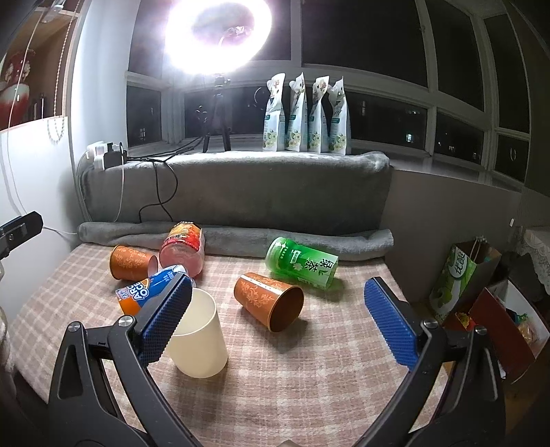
What is the true 3D distance from point (348,350) to point (283,310)?
approx. 111 mm
What is the true 3D distance from point (272,160) to point (250,347)?
approx. 331 mm
What is the true 3D distance from point (386,322) to point (184,192)?
approx. 448 mm
quick q: point (386,322) farther from cam than point (313,335)? Answer yes or no.
no
